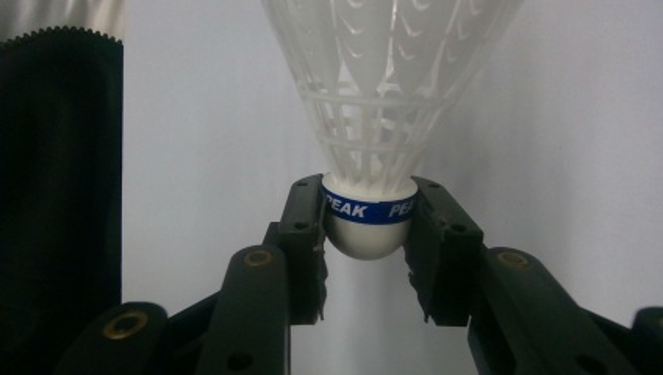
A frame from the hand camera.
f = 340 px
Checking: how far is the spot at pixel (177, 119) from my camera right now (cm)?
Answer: 17.0 cm
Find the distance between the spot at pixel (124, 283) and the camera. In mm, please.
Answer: 171 mm
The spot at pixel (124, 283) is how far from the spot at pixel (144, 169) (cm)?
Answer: 5.9 cm
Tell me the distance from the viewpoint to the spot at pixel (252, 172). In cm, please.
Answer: 16.8 cm
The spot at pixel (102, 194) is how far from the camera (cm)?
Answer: 18.3 cm
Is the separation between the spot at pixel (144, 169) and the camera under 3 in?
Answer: nope
